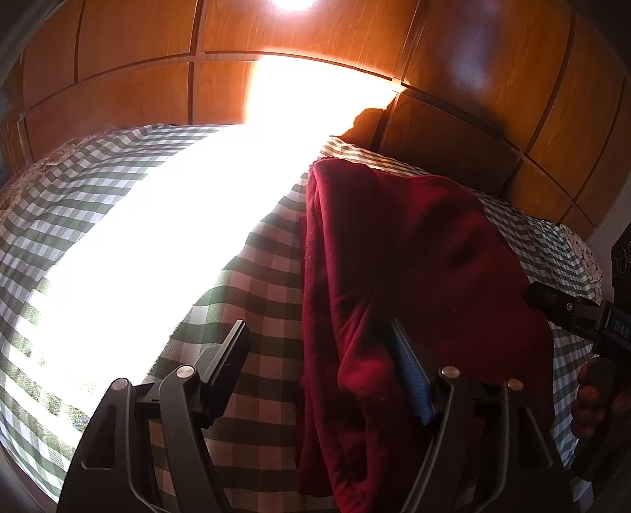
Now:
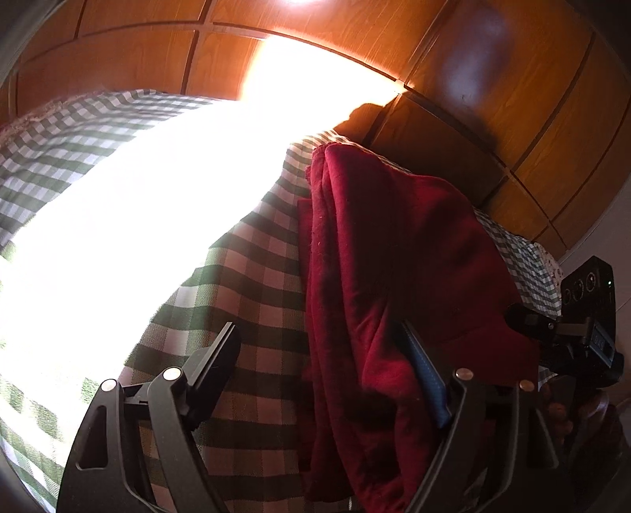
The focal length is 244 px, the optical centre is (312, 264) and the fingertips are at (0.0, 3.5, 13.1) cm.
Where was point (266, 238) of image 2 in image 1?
[269, 256]
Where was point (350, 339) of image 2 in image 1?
[335, 343]
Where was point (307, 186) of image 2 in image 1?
[306, 203]
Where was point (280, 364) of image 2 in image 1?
[281, 370]
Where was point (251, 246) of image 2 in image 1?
[254, 265]
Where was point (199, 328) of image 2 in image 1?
[210, 342]
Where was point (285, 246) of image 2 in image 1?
[288, 261]
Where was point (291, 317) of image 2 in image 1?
[292, 327]
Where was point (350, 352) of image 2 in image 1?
[336, 355]
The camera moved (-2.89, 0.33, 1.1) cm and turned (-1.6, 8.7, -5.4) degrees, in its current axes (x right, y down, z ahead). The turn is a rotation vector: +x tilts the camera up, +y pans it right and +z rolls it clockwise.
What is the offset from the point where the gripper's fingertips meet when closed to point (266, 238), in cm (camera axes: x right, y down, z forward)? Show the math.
Same point in image 1: (269, 256)
Lens distortion: small
With the camera's turn undone = (269, 256) rotated by (1.6, -8.7, 5.4) degrees = (231, 243)
Disparity in x = 231 − 266 = -35 px
Pixels from centre = 231 − 312 = -81 px
Depth = (focal length × move right − pixels from centre × move ahead) / disparity = (244 × (-2.89) − (-81) × 1.1) / (-35) = (-705.16 − (-89.1)) / (-35) = -616.06 / (-35) = 17.6 cm
Right of the camera = (x − centre x) × depth / focal length = (266 − 312) × 17.6 / 244 = -3.3 cm
Down from the camera = (y − centre y) × depth / focal length = (238 − 264) × 17.6 / 244 = -1.9 cm
From the fingertips = (right, down, depth) − fingertips = (-3.3, -1.9, 17.6) − (0.0, 3.5, 13.1) = (-3.3, -5.4, 4.5) cm
If I closed now, would that point be between the fingertips? no
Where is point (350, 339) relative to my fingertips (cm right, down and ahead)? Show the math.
Same point in image 1: (335, 343)
Lens distortion: small
With the camera's turn undone = (335, 343) rotated by (1.6, -8.7, 5.4) degrees = (291, 336)
Disparity in x = 291 − 350 = -59 px
Pixels from centre = 291 − 312 = -21 px
Depth = (focal length × move right − pixels from centre × move ahead) / disparity = (244 × (-2.89) − (-21) × 1.1) / (-59) = (-705.16 − (-23.1)) / (-59) = -682.06 / (-59) = 11.6 cm
Right of the camera ≈ 1.9 cm
Down from the camera ≈ 3.8 cm
From the fingertips = (right, down, depth) − fingertips = (1.9, 3.8, 11.6) − (0.0, 3.5, 13.1) = (1.9, 0.3, -1.5) cm
If I closed now, would that point be between the fingertips? yes
